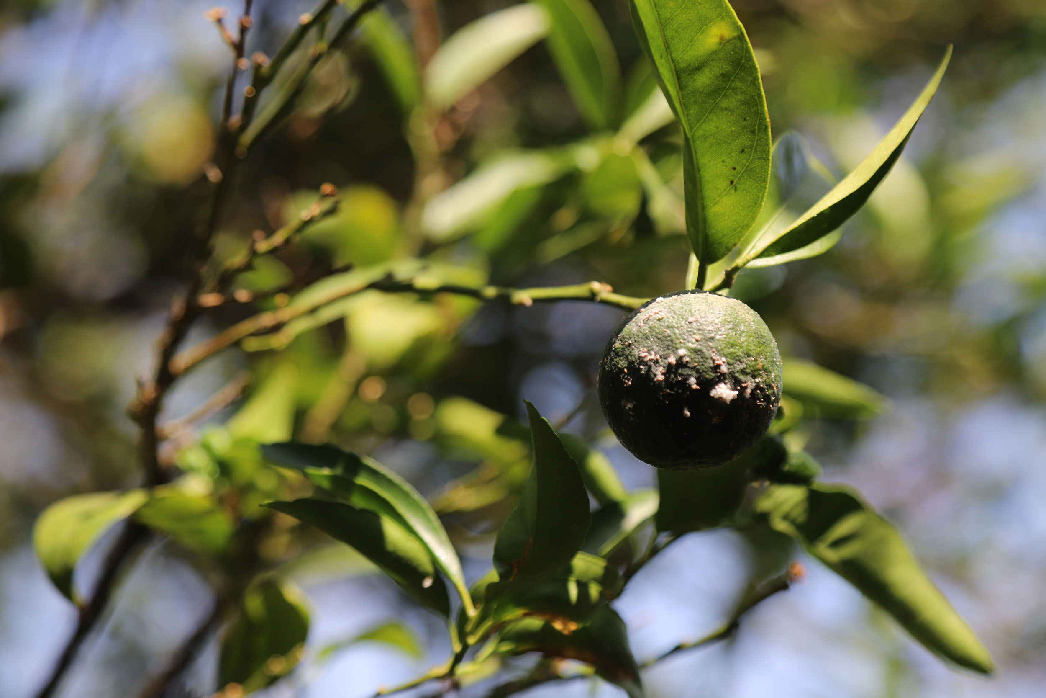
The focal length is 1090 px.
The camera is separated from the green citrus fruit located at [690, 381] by 242 millimetres.
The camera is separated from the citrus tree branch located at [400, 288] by 302 millimetres.
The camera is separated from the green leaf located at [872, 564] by 279 millimetres.
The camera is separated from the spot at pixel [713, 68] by 247 millimetres.
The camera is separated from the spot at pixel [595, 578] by 268 millimetres.
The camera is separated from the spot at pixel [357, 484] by 275 millimetres.
